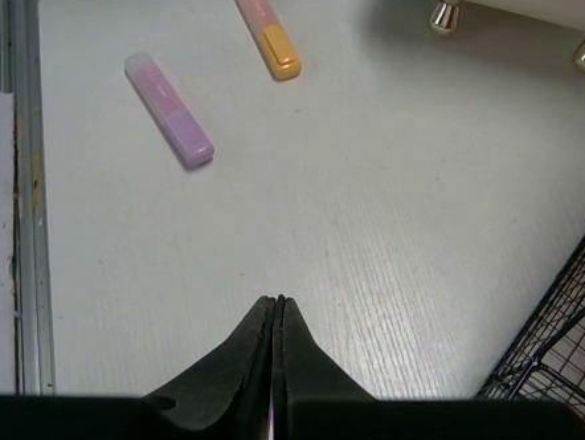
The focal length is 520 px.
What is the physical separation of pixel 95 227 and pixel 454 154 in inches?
11.02

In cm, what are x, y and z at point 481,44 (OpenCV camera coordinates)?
(16.4, -15.2, 45.7)

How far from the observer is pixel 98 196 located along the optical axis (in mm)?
394

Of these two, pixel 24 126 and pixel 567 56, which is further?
pixel 567 56

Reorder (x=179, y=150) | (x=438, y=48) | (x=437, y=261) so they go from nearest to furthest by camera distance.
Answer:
(x=437, y=261) → (x=179, y=150) → (x=438, y=48)

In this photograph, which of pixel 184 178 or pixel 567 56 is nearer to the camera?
pixel 184 178

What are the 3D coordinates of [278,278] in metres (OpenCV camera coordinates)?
(-0.010, 0.042, 0.367)

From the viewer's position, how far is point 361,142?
1.361 ft

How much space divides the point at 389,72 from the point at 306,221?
15.6 centimetres

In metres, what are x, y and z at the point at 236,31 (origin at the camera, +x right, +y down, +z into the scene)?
(-0.049, -0.163, 0.461)

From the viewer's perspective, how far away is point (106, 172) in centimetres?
40.2

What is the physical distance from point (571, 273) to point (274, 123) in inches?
9.84

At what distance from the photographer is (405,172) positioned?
0.404 metres

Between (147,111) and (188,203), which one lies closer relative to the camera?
(188,203)

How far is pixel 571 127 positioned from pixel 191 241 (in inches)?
12.49

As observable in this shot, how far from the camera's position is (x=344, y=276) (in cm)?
36.8

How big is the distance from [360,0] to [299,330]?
0.428m

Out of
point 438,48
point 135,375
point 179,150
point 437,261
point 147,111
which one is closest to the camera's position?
point 135,375

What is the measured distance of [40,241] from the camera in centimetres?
37.8

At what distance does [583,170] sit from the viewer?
0.406 m

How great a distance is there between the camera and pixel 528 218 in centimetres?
38.8

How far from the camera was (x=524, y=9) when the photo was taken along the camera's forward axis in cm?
39.0

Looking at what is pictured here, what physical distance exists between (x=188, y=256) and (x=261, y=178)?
0.082 meters
